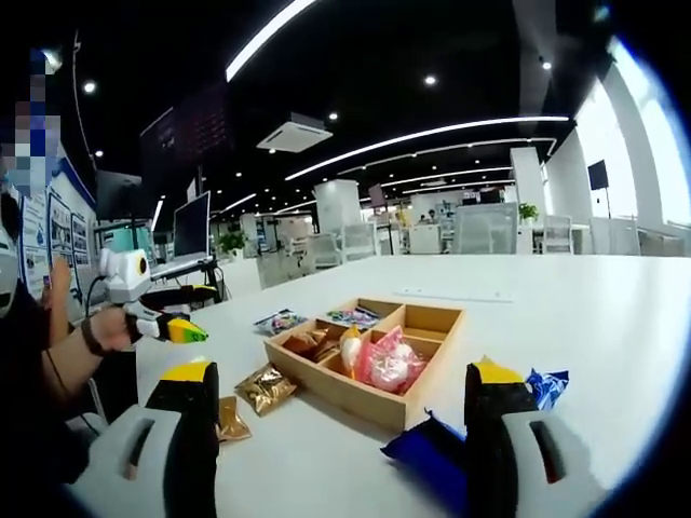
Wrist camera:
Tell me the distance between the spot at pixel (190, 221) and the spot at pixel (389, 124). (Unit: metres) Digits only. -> 3.86
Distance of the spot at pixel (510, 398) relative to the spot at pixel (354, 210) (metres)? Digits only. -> 5.56
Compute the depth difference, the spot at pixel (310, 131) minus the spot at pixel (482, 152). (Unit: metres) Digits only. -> -1.53
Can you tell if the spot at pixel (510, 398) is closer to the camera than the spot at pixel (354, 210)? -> yep
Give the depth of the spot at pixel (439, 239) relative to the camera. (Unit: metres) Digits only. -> 5.21
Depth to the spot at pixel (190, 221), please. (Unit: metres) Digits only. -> 0.76
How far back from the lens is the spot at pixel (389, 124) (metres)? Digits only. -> 3.48
